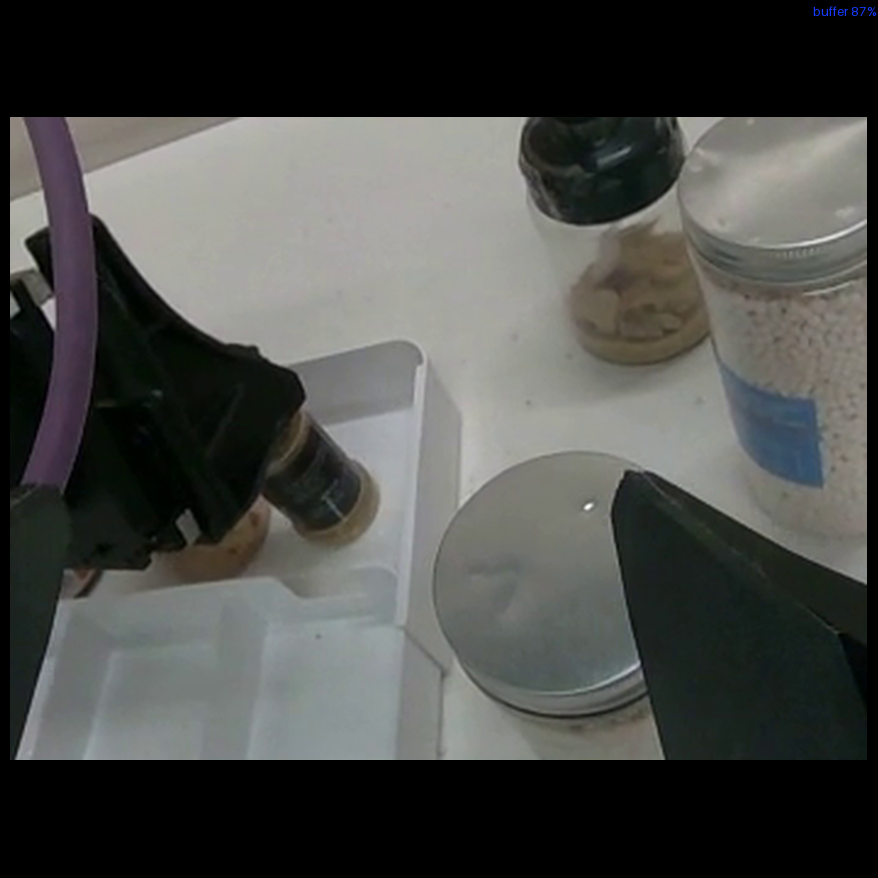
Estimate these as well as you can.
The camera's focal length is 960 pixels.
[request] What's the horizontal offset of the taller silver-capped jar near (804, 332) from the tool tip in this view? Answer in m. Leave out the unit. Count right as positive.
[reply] 0.119
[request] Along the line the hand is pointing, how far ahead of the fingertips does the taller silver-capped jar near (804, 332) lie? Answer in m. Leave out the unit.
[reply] 0.087
